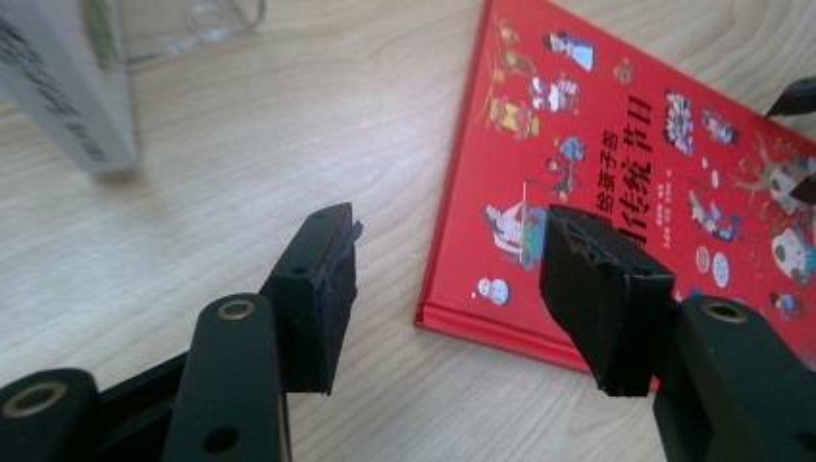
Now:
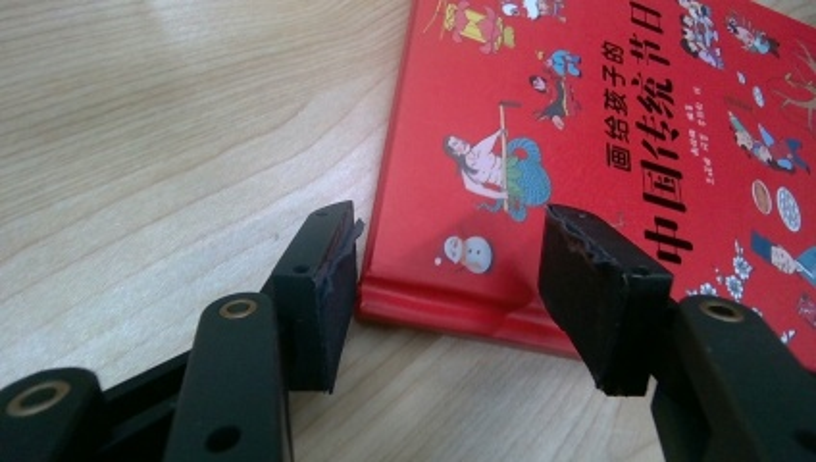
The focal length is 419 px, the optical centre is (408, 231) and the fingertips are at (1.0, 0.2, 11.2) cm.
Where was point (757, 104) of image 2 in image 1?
[712, 185]
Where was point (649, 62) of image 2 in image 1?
[636, 148]
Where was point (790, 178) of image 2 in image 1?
[726, 245]
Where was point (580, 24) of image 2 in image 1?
[589, 115]
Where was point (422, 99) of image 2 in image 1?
[470, 176]
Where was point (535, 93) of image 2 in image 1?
[550, 172]
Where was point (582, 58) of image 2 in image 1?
[586, 145]
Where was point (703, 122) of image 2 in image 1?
[669, 198]
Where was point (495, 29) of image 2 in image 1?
[526, 120]
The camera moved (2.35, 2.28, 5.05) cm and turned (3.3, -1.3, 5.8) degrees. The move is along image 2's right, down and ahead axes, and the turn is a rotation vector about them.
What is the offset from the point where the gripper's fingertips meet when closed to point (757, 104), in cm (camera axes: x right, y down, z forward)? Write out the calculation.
Same point in image 1: (712, 185)
Lens distortion: small
With the camera's turn undone = (712, 185) rotated by (-3.3, 1.3, -5.8) degrees = (720, 177)
Disparity in y = 177 - 104 = 73 px
Pixels from centre = 177 - 231 = -54 px
Depth = (focal length * move down - pixels from centre * move ahead) / disparity = (419 * 2.28 - (-54) * 5.05) / 73 = (955.32 - (-272.7)) / 73 = 1228.02 / 73 = 16.8 cm
Right of the camera ~ 14.2 cm
Down from the camera ~ -5.1 cm
Offset = (right, down, depth) - fingertips = (14.2, -5.1, 16.8) - (1.0, 0.2, 11.2) = (13.2, -5.3, 5.6) cm
Between the fingers? no
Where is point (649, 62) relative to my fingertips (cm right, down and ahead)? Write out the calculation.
Same point in image 1: (636, 148)
Lens distortion: small
With the camera's turn undone = (636, 148) rotated by (-3.3, 1.3, -5.8) degrees = (637, 149)
Disparity in y = 149 - 62 = 87 px
Pixels from centre = 149 - 231 = -82 px
Depth = (focal length * move down - pixels from centre * move ahead) / disparity = (419 * 2.28 - (-82) * 5.05) / 87 = (955.32 - (-414.1)) / 87 = 1369.42 / 87 = 15.7 cm
Right of the camera = (x - centre x) * depth / focal length = (649 - 408) * 15.7 / 419 = 9.0 cm
Down from the camera = (y - centre y) * depth / focal length = (62 - 231) * 15.7 / 419 = -6.3 cm
Offset = (right, down, depth) - fingertips = (9.0, -6.3, 15.7) - (1.0, 0.2, 11.2) = (8.0, -6.5, 4.5) cm
Between the fingers? no
